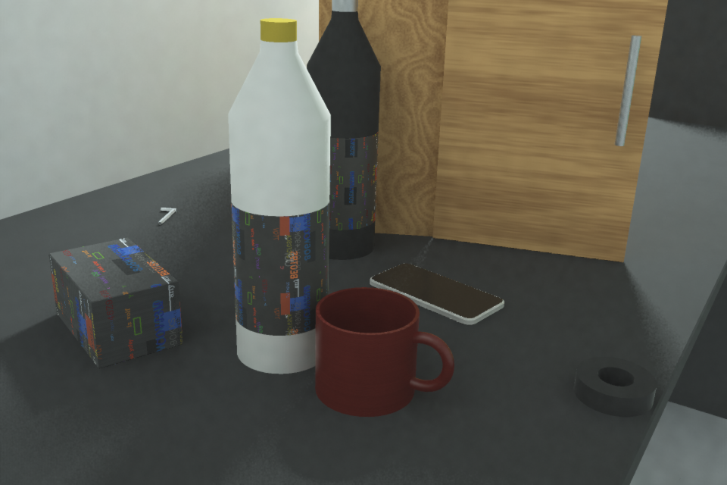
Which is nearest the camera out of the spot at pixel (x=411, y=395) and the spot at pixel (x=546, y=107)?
spot at pixel (x=411, y=395)
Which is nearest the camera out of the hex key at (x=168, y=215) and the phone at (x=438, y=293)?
phone
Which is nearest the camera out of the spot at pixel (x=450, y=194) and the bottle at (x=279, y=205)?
bottle at (x=279, y=205)
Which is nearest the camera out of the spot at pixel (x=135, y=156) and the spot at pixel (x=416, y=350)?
spot at pixel (x=416, y=350)
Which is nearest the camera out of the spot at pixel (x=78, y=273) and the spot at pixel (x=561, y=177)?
spot at pixel (x=78, y=273)
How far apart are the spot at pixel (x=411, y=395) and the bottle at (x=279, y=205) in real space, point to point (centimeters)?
20.2
